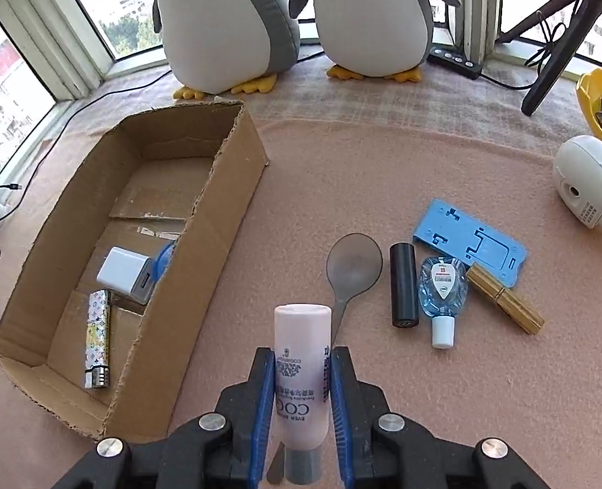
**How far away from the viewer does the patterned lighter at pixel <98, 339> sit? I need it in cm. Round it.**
22

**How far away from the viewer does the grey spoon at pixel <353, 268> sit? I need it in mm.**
216

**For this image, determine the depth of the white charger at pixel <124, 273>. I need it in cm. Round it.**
23

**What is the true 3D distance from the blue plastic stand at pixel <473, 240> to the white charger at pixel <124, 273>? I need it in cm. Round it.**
25

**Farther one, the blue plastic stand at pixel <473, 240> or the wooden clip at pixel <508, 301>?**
blue plastic stand

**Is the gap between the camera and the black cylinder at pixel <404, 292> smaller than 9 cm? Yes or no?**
No

